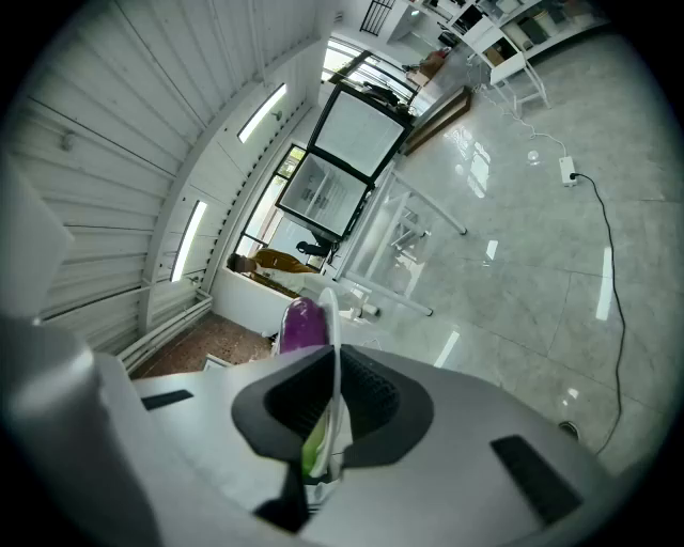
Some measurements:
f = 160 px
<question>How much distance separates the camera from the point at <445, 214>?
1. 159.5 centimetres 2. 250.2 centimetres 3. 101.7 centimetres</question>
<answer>3. 101.7 centimetres</answer>
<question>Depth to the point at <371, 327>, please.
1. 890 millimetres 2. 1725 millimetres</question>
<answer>2. 1725 millimetres</answer>
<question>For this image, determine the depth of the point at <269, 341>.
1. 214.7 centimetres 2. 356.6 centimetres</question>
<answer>2. 356.6 centimetres</answer>
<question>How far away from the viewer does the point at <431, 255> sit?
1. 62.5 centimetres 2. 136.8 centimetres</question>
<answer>2. 136.8 centimetres</answer>
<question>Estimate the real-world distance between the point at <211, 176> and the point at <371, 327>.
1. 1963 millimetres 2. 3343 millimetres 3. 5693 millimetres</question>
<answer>2. 3343 millimetres</answer>
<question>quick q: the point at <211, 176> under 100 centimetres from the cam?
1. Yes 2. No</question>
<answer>2. No</answer>
